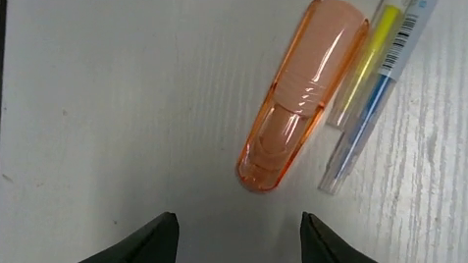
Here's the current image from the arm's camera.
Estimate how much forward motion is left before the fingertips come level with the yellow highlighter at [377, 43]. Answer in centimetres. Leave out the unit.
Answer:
6.5
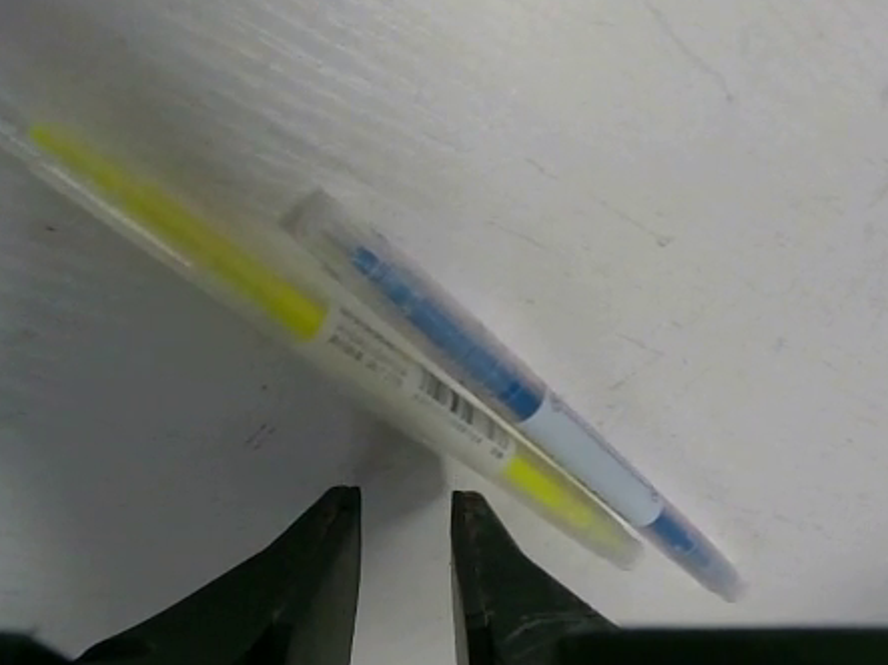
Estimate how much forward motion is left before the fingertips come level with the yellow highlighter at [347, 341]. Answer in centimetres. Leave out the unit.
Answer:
1.1
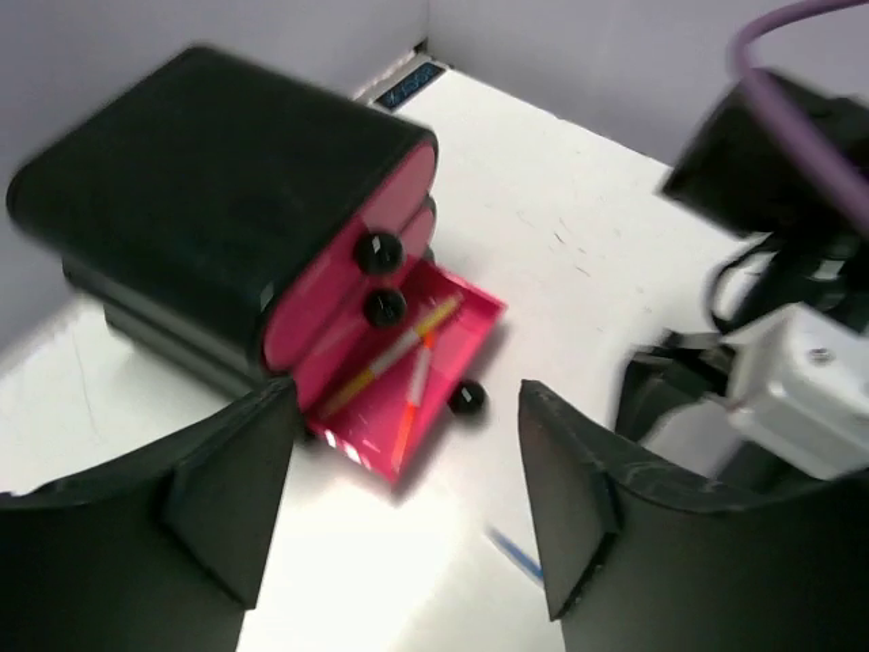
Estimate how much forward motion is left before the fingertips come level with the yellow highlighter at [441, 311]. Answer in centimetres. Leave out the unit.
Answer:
21.5
